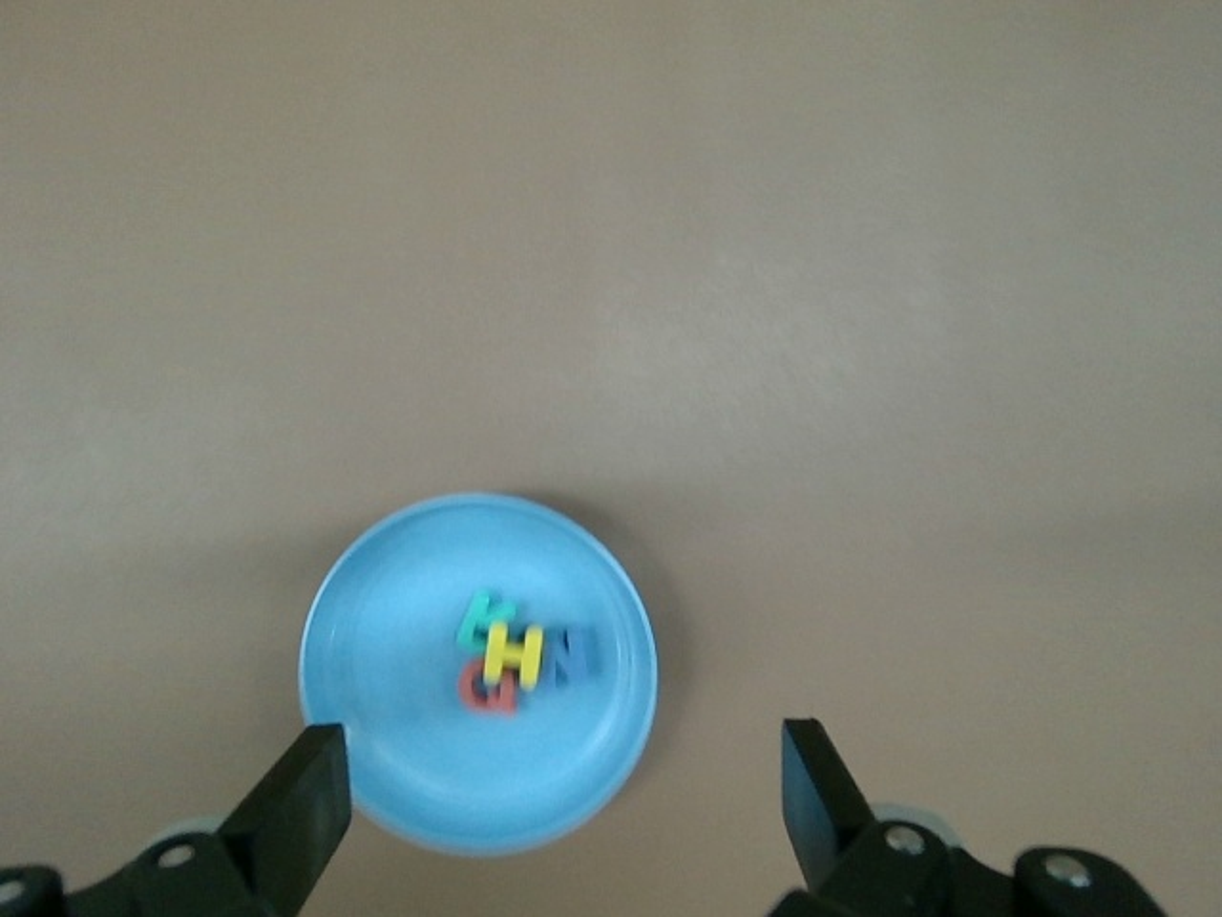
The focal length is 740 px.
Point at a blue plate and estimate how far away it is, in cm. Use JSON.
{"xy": [461, 778], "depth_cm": 42.5}
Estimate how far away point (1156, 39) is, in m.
0.41
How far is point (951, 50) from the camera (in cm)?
41.5
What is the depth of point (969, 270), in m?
0.42
